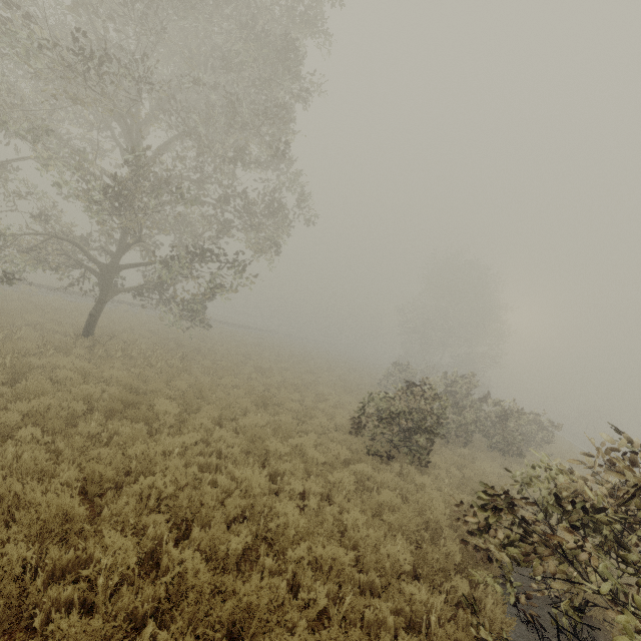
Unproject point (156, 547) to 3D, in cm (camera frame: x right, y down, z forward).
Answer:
(-239, 331, 468)

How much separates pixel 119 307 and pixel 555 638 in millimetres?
30324

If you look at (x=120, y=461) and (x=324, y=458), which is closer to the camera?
(x=120, y=461)

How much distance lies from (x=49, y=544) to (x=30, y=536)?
0.86ft

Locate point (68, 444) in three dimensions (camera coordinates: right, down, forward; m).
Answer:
(-4.73, 2.32, 6.02)

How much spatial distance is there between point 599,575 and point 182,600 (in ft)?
17.6

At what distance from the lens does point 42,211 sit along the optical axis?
1411cm

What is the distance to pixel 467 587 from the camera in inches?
206

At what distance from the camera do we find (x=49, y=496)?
4.25 metres

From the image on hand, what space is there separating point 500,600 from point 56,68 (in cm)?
1727

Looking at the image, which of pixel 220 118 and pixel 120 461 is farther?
pixel 220 118

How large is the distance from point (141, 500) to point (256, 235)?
12.5m

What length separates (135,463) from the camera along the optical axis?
20.0 ft

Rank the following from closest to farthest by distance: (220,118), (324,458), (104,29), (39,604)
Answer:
(39,604) → (324,458) → (104,29) → (220,118)

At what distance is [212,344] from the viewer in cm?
2353

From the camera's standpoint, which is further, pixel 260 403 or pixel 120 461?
pixel 260 403

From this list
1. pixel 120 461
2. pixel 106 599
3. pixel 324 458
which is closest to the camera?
pixel 106 599

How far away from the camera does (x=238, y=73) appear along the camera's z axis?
1181cm

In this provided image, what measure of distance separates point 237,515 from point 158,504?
4.56 feet

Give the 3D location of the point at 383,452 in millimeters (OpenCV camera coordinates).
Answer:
(2069, 4353, 10594)

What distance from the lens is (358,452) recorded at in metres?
10.2
